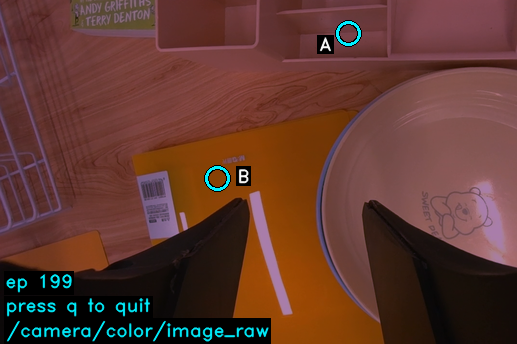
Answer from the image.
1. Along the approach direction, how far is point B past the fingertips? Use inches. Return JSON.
{"result_in": 4.3}
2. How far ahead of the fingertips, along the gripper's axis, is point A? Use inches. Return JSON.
{"result_in": 6.6}
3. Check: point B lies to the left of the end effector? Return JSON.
{"result": true}
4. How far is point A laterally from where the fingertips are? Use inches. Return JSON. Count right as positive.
{"right_in": 1.4}
